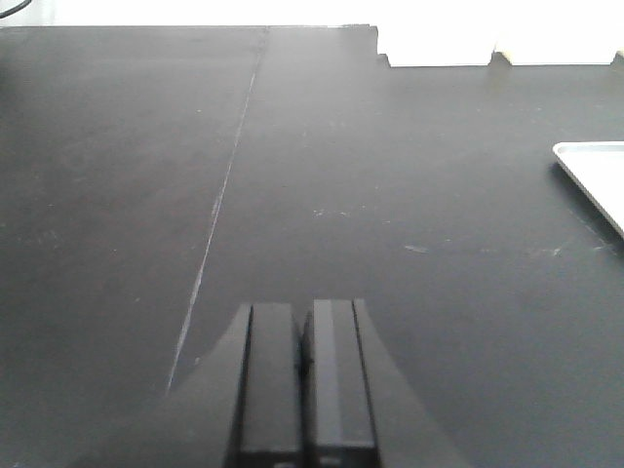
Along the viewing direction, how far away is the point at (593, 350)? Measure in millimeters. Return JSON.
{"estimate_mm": 268}

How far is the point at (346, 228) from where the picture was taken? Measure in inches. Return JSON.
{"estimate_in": 14.2}

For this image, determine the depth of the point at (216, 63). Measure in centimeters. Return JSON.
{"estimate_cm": 65.1}

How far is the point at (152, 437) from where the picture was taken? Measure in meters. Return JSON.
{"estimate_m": 0.069}

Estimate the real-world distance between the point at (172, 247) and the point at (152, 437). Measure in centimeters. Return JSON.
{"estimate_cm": 28.4}

